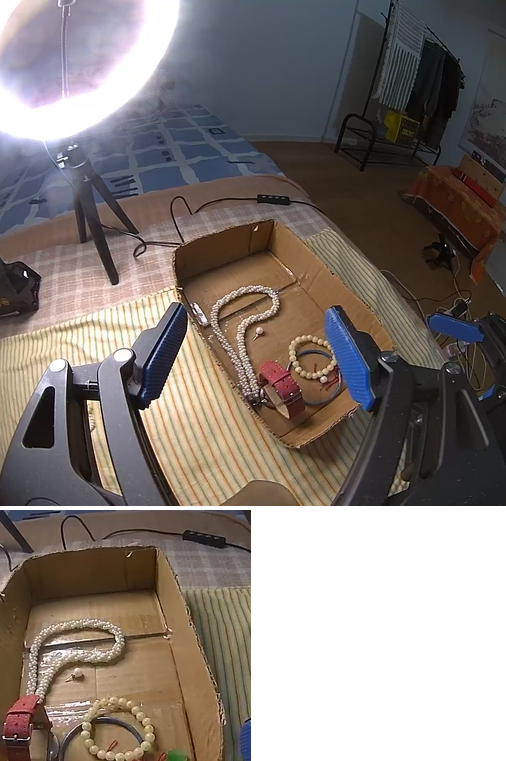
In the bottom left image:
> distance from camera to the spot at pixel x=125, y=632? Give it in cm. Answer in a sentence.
The spot at pixel x=125, y=632 has a depth from the camera of 31.5 centimeters.
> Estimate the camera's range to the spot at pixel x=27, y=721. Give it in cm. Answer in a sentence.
Measured from the camera, the spot at pixel x=27, y=721 is 18.9 centimeters away.
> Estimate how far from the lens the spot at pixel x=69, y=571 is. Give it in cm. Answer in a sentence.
The range from the camera to the spot at pixel x=69, y=571 is 34.0 centimeters.
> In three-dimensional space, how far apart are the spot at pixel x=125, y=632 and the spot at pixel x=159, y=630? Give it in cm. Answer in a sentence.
Going straight from the spot at pixel x=125, y=632 to the spot at pixel x=159, y=630 covers 3.6 centimeters.
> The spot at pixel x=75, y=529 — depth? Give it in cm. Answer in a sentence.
The spot at pixel x=75, y=529 appears at a camera distance of 49.6 centimeters.
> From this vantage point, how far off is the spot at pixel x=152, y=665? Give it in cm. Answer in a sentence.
The image puts the spot at pixel x=152, y=665 at a depth of 29.0 centimeters.
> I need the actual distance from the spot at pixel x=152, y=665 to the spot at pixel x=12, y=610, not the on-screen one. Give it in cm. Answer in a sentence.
Taking depth into account, the spot at pixel x=152, y=665 and the spot at pixel x=12, y=610 are 15.9 centimeters apart.
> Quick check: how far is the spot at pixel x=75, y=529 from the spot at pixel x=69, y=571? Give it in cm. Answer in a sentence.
The spot at pixel x=75, y=529 and the spot at pixel x=69, y=571 are 19.4 centimeters apart.
